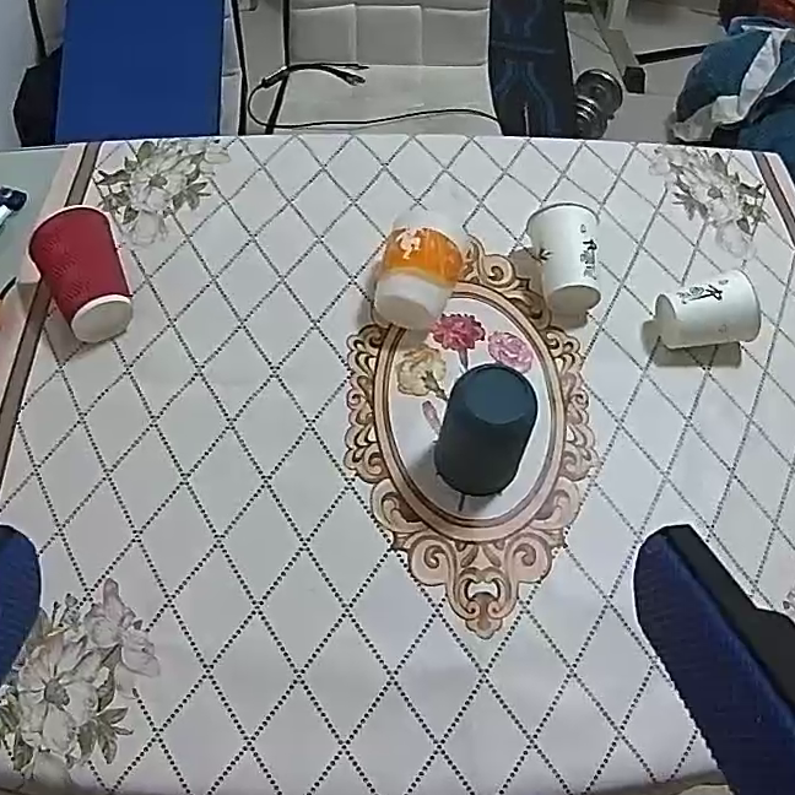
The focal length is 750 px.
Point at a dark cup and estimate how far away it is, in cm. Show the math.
Pixel: (488, 431)
Endpoints: (443, 419), (528, 443)
Apparent span = sqrt((528 - 443)^2 + (443 - 419)^2) = 88 px
Actual span ≈ 6.5 cm
Distance = focal length * actual span / apparent span = 750 * 6.5 / 88 = 55.4 cm
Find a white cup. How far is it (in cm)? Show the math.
Pixel: (564, 255)
Endpoints: (560, 202), (566, 327)
Apparent span = sqrt((566 - 560)^2 + (327 - 202)^2) = 125 px
Actual span ≈ 11.7 cm
Distance = focal length * actual span / apparent span = 750 * 11.7 / 125 = 70.2 cm
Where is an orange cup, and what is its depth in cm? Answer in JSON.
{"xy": [417, 268], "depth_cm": 63.7}
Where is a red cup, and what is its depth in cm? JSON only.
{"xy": [80, 274], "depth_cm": 64.5}
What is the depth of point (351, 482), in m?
0.589
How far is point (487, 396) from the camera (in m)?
0.519
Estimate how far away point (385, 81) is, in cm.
139.0
